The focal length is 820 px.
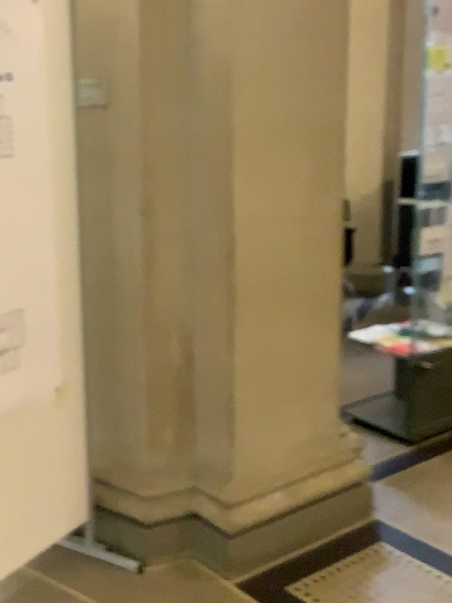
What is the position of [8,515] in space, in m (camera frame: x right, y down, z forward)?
(-0.66, 0.65, 2.49)

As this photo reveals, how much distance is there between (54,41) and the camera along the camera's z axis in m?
2.41

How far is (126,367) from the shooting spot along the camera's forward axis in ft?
9.29

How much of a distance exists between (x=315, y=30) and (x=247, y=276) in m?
0.85

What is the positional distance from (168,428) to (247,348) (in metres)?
0.42

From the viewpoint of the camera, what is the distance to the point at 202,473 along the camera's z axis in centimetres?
290

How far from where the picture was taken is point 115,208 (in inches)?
106

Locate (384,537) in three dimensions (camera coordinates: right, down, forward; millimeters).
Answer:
(567, 848, 2993)

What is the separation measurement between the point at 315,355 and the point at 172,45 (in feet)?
3.93

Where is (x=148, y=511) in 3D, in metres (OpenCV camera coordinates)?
(-0.27, 0.73, 2.86)

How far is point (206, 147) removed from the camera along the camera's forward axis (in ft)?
8.64

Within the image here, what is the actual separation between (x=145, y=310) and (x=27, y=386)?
490 mm

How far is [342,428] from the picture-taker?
10.6 feet

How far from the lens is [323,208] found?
283cm

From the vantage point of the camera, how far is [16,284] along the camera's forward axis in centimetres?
239

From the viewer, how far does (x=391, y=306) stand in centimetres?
449
